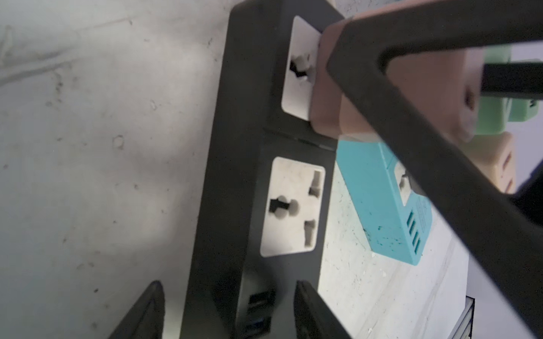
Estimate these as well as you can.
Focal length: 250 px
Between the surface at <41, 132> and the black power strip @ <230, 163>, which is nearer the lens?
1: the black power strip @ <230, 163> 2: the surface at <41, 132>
2
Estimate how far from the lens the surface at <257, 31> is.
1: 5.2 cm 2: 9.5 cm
2
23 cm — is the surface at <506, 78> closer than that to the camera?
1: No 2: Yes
2
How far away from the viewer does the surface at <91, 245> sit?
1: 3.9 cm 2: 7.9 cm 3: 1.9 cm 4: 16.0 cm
2
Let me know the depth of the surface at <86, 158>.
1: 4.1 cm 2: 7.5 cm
2
